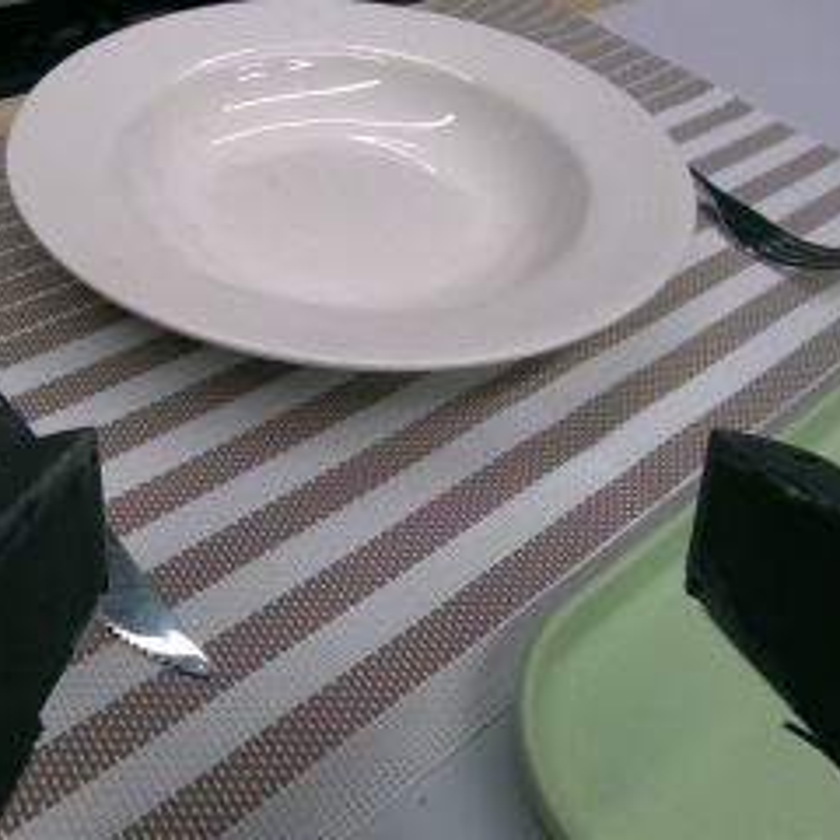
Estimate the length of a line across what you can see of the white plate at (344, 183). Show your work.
Actual size ~ 20.1 cm
Opposite edges: (12, 187), (691, 187)
Size in pixels = 691 - 12 = 679 px
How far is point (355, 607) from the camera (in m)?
0.172
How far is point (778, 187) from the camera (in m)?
0.309
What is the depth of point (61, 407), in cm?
20.3
